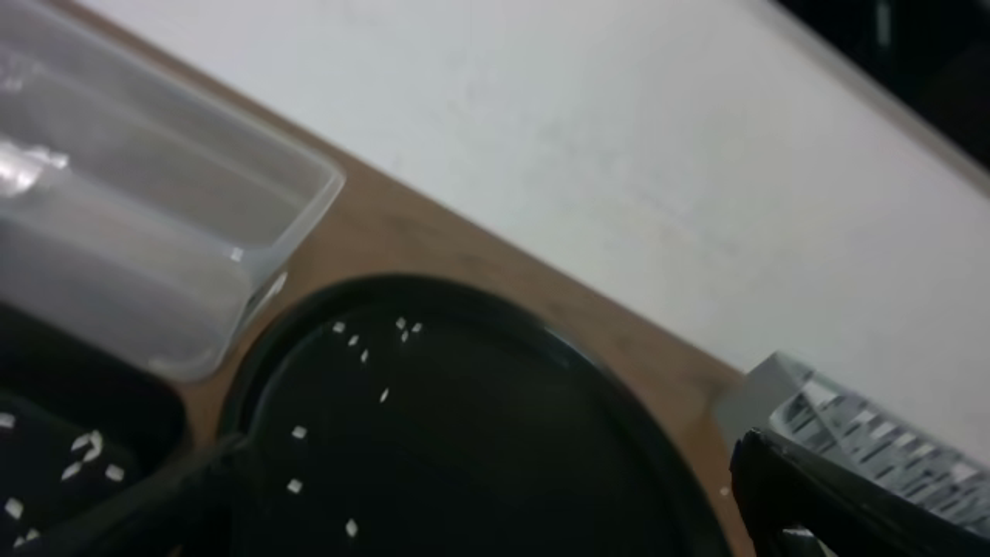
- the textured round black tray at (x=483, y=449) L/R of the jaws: Left
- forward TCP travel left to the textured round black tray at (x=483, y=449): 18.4 centimeters
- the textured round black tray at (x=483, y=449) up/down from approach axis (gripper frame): Down 18.0 centimeters
